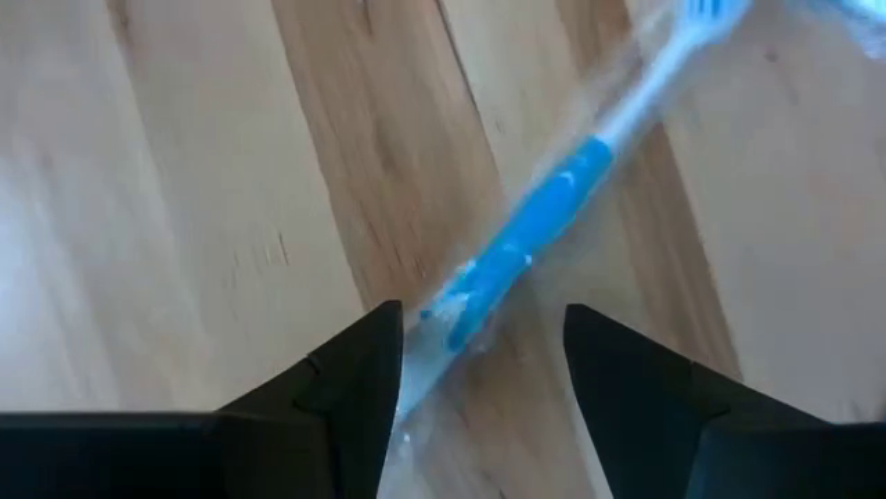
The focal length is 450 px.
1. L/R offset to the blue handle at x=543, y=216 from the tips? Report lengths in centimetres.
Probably 1.4 centimetres to the right.
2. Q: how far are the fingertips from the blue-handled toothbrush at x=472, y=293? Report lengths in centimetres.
That's about 1.1 centimetres.
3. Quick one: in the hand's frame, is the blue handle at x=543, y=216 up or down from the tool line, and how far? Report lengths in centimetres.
Move the gripper 2.5 centimetres up.
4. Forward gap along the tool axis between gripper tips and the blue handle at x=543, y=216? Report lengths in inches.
Close to 0.5 inches.
